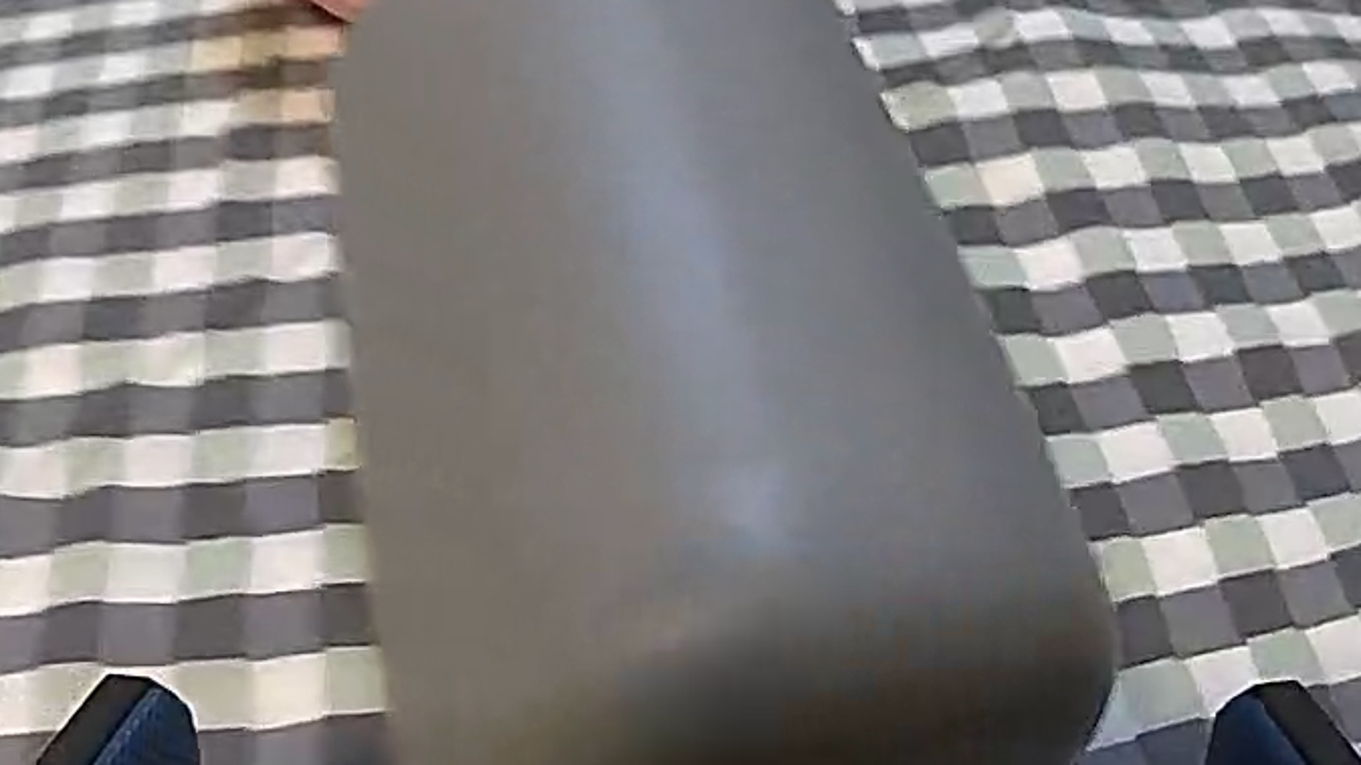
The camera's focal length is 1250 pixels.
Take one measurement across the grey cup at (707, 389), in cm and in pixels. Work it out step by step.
Physical size ≈ 6.2 cm
Endpoints: (360, 483), (990, 314)
Size in pixels = sqrt((990 - 360)^2 + (483 - 314)^2) = 652 px
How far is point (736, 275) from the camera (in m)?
0.106
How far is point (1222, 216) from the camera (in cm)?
20.9
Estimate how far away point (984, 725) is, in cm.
9.9
